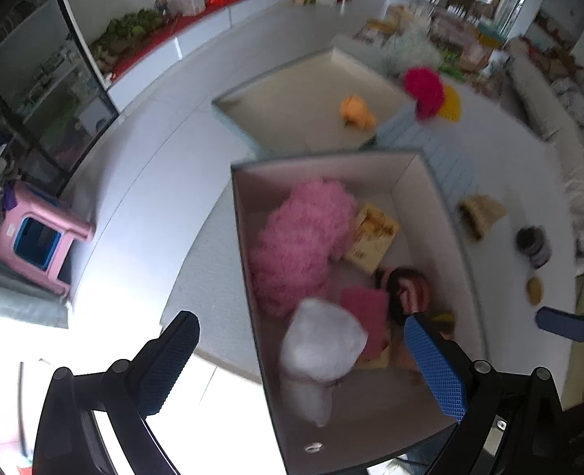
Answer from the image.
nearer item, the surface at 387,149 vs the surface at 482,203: The surface at 387,149
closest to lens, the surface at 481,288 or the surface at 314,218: The surface at 314,218
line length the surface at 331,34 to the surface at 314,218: 2042 millimetres
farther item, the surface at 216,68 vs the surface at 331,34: The surface at 331,34
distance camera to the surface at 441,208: 217 millimetres
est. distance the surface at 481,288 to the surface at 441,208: 175 millimetres
